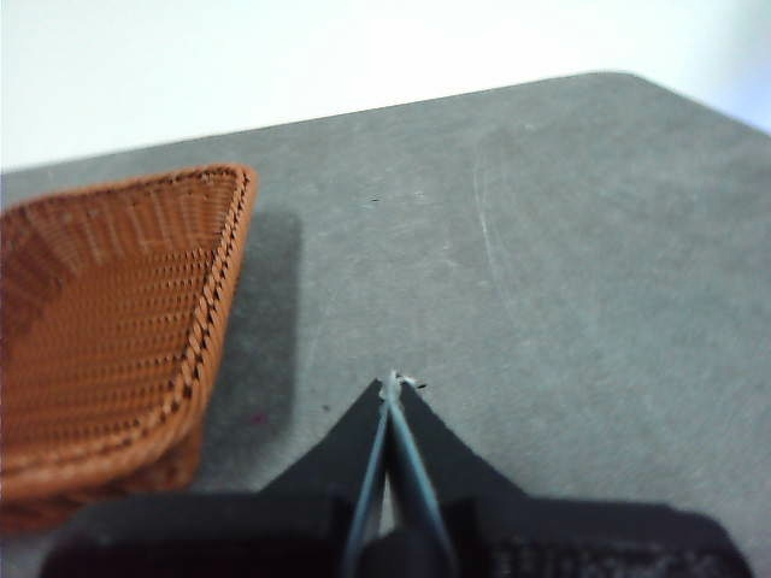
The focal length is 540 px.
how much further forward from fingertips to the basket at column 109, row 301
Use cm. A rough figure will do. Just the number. 23
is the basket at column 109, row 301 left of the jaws Yes.
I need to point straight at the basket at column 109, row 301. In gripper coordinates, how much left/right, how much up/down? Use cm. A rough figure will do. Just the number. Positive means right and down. [-20, 7]
